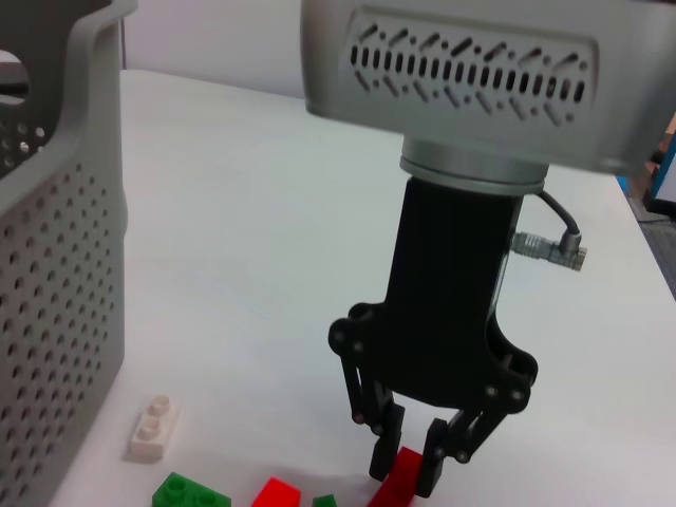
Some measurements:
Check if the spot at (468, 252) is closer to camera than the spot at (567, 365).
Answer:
Yes.
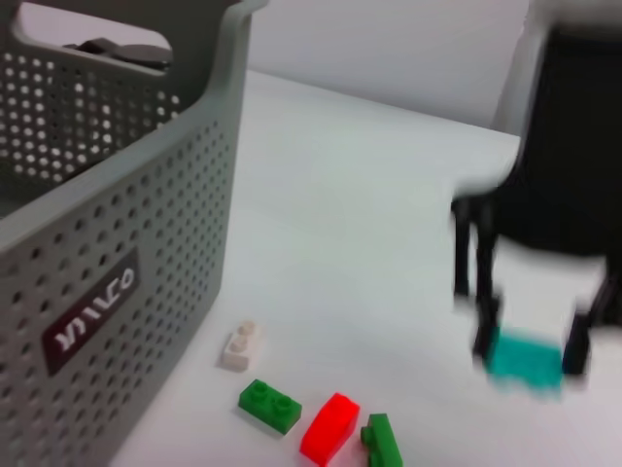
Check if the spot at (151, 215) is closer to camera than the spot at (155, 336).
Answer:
Yes.
